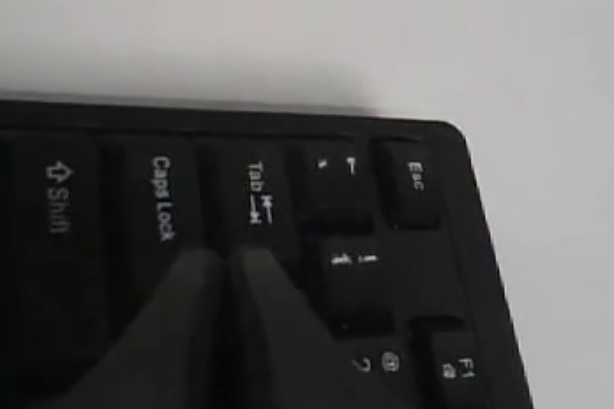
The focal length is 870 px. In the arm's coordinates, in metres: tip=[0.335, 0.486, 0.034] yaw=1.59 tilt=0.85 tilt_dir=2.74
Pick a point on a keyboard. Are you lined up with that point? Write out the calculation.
Keyboard: at (53, 203)
Where the gripper would land if lowered straight down: (114, 383)
Gap right in the image ≈ -0.018 m
Gap up in the image ≈ 0.026 m
Image right, in the arm's axes = (cos(yaw), sin(yaw)) = (cos(1.59), sin(1.59)) = (-0.019, 1.000)
Image up, in the arm's axes = (-sin(yaw), cos(yaw)) = (-1.000, -0.019)
Move = gap right * image right + gap up * image up = -0.018 * (-0.019, 1.000) + 0.026 * (-1.000, -0.019) = (-0.026, -0.018) m
New position = tip + move = (0.335, 0.486) + (-0.026, -0.018) = (0.309, 0.468) m
Length of the move = sqrt((-0.026)^2 + (-0.018)^2) = 0.032 m
Lined up (within 0.02 m)? 0.032 >= 0.02, so no
